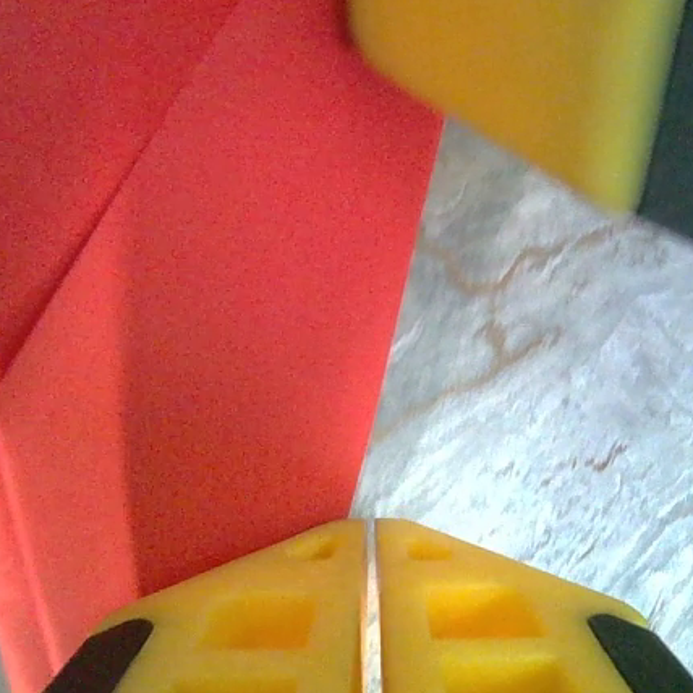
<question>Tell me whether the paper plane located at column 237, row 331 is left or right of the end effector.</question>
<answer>left</answer>
